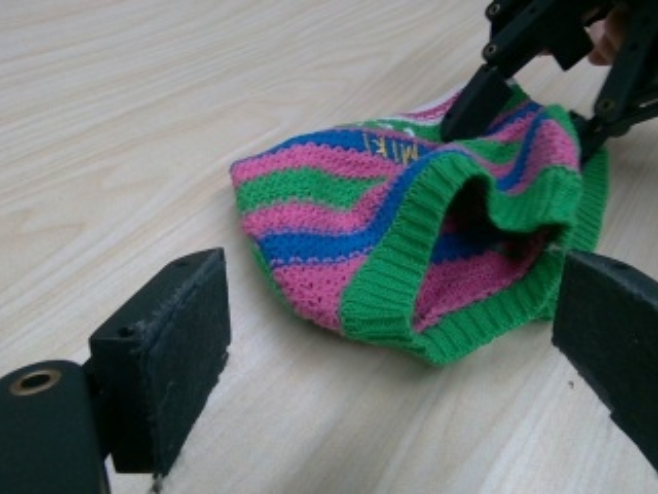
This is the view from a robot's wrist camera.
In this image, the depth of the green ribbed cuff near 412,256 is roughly 16 centimeters.
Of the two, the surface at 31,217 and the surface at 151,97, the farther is the surface at 151,97.
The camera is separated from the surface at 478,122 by 22 centimeters.
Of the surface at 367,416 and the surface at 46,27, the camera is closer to the surface at 367,416.
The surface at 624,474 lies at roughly 15 centimeters from the camera.
